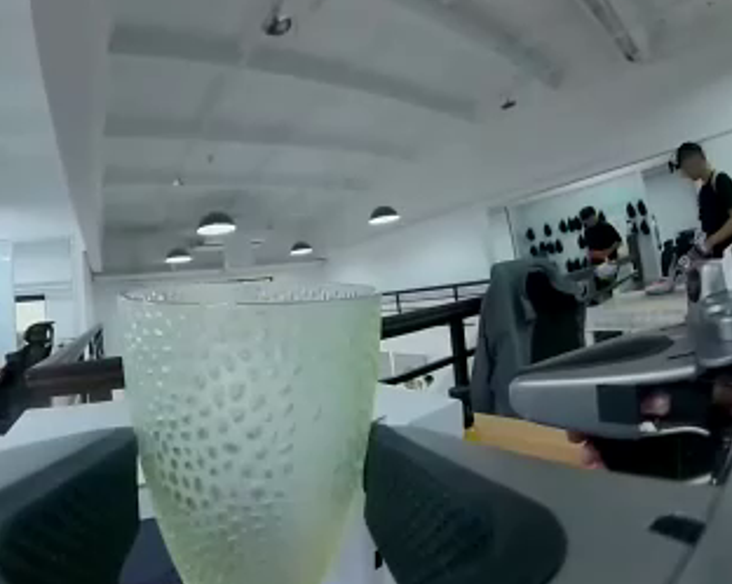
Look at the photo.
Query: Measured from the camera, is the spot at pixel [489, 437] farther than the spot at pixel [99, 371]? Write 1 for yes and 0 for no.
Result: 1
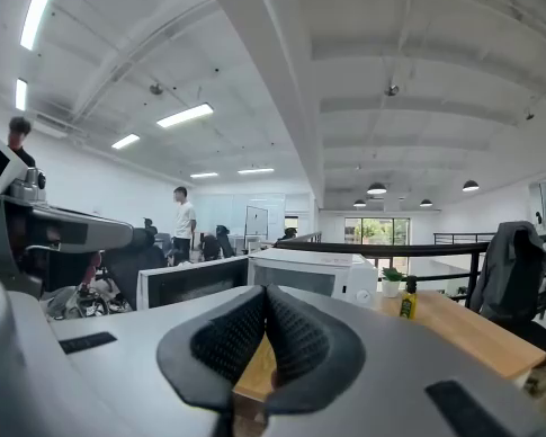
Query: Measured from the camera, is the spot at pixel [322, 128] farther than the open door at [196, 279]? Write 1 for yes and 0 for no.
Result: 1
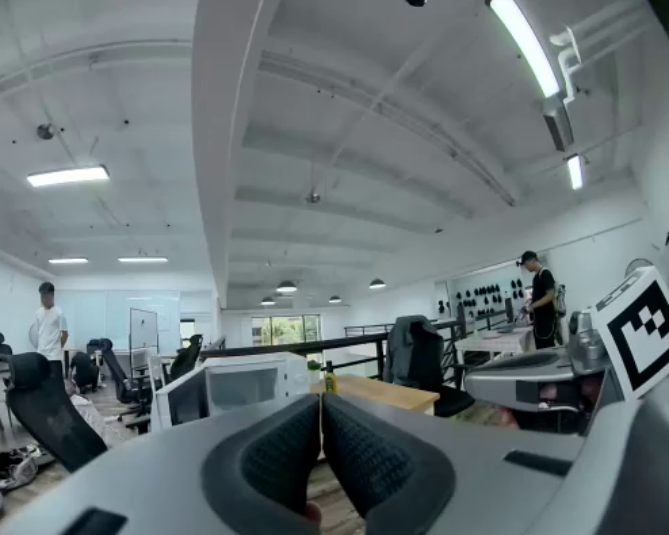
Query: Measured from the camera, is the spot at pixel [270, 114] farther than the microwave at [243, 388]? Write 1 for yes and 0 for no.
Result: 1
